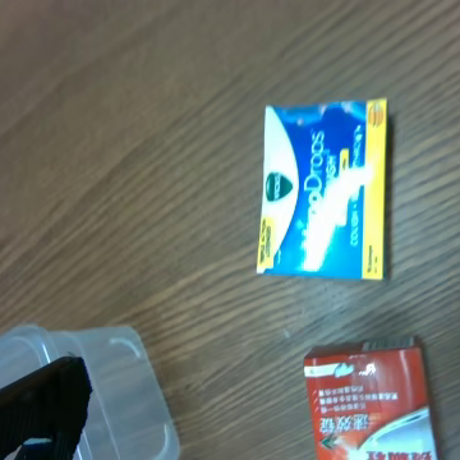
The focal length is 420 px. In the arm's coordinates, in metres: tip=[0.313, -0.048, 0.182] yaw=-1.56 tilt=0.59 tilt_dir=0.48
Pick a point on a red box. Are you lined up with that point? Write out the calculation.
Red box: pixel (367, 390)
Going straight down, the gripper lands at: (363, 305)
Gap right in the picture: about 0.006 m
Gap up in the picture: about -0.046 m
Picture right, in the arm's axes = (cos(yaw), sin(yaw)) = (cos(-1.56), sin(-1.56)) = (0.011, -1.000)
Picture up, in the arm's axes = (-sin(yaw), cos(yaw)) = (1.000, 0.011)
Move = gap right * picture right + gap up * picture up = 0.006 * (0.011, -1.000) + (-0.046) * (1.000, 0.011) = (-0.046, -0.007) m
Target = tip + move = (0.313, -0.048) + (-0.046, -0.007) = (0.267, -0.055) m
Distance to move = sqrt((-0.046)^2 + (-0.007)^2) = 0.047 m
Lined up (within 0.02 m)? 0.047 >= 0.02, so no
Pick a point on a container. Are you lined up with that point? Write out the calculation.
Container: pixel (128, 432)
Going straight down, the gripper lands at: (363, 305)
Gap right in the picture: about -0.142 m
Gap up in the picture: about -0.079 m
Picture right, in the arm's axes = (cos(yaw), sin(yaw)) = (cos(-1.56), sin(-1.56)) = (0.011, -1.000)
Picture up, in the arm's axes = (-sin(yaw), cos(yaw)) = (1.000, 0.011)
Move = gap right * picture right + gap up * picture up = -0.142 * (0.011, -1.000) + (-0.079) * (1.000, 0.011) = (-0.081, 0.141) m
Target = tip + move = (0.313, -0.048) + (-0.081, 0.141) = (0.232, 0.093) m
Distance to move = sqrt((-0.081)^2 + 0.141^2) = 0.163 m
Lined up (within 0.02 m)? 0.163 >= 0.02, so no
